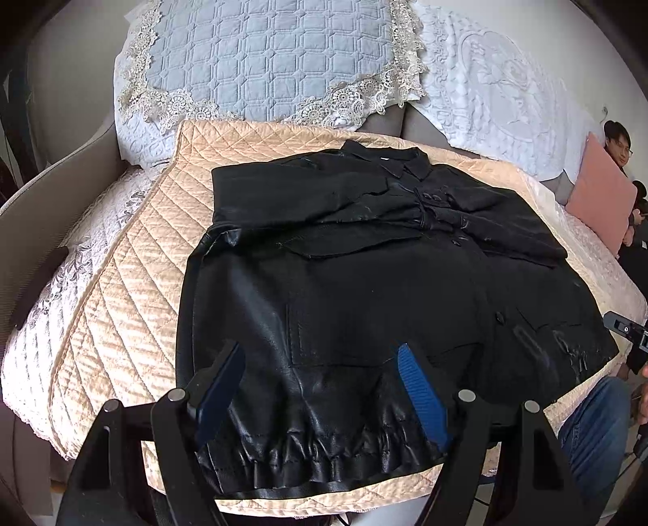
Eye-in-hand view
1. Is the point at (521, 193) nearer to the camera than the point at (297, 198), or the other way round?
point at (297, 198)
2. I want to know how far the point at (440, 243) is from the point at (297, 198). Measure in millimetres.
183
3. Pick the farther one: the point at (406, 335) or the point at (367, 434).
point at (406, 335)
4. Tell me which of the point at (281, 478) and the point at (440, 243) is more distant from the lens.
point at (440, 243)
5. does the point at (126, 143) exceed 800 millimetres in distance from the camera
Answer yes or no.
No
